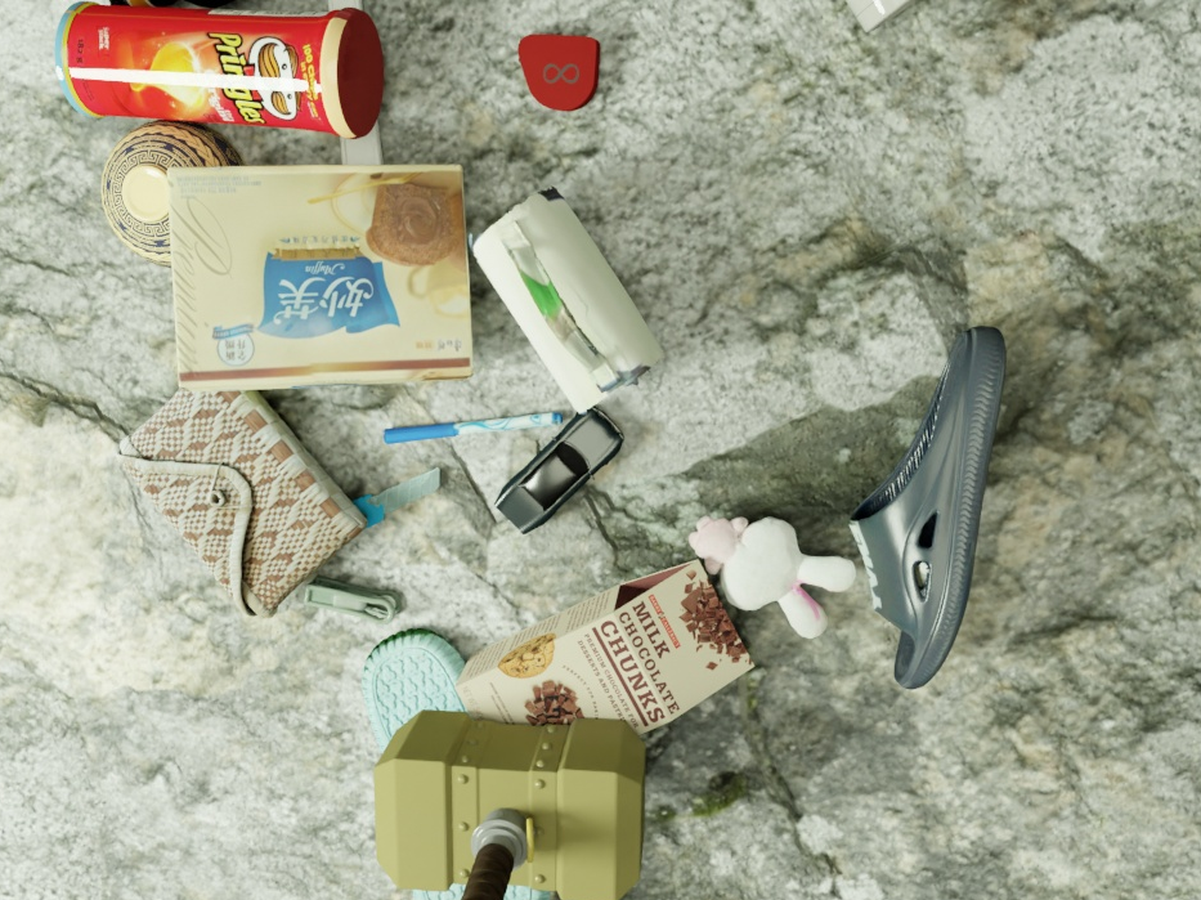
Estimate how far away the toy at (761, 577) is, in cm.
89.9
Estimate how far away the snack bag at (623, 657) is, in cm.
91.5
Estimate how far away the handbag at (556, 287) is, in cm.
80.9
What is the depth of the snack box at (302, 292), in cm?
84.6
